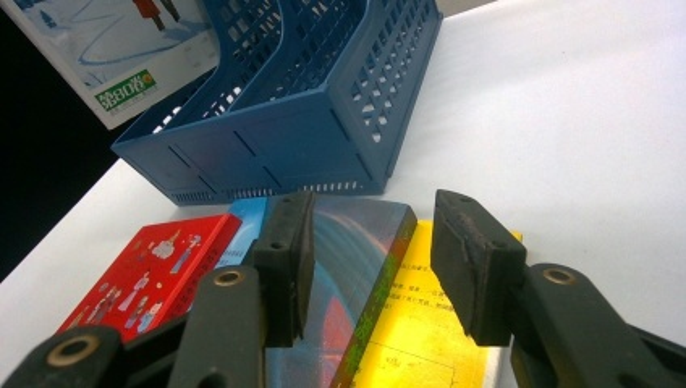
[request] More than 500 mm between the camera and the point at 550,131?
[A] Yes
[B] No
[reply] [B]
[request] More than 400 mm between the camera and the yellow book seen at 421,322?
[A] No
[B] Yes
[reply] [A]
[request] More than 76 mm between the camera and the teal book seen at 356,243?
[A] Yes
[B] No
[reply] [A]
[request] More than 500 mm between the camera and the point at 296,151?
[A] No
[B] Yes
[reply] [A]
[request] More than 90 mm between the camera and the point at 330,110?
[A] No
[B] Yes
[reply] [B]
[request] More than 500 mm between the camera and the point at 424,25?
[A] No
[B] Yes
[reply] [A]
